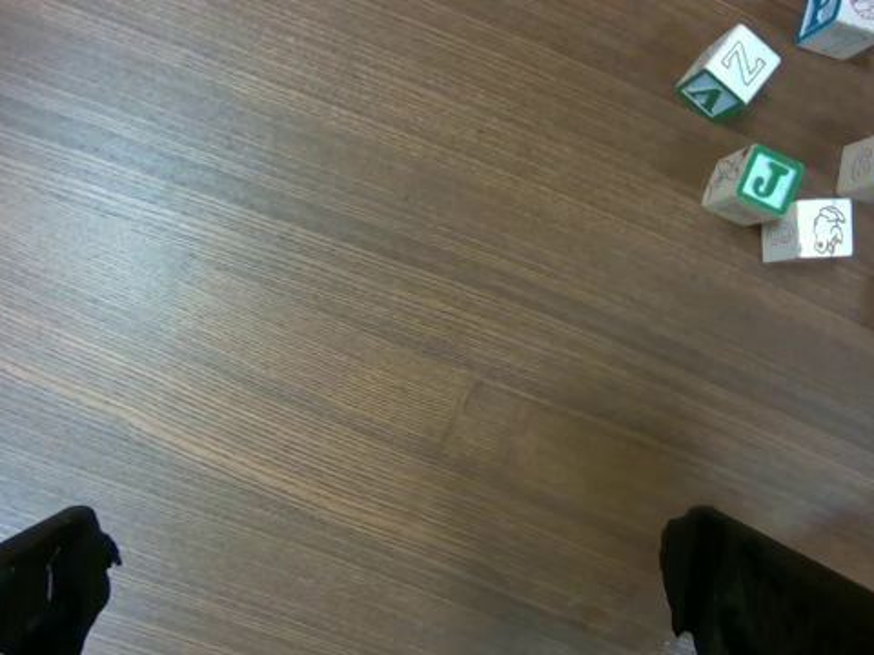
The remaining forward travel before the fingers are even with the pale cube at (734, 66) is 263 mm.
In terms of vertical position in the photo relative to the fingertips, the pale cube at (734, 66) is further up.
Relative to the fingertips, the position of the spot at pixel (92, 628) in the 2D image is lower.
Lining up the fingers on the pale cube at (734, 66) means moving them 177 mm to the right and 61 mm up.
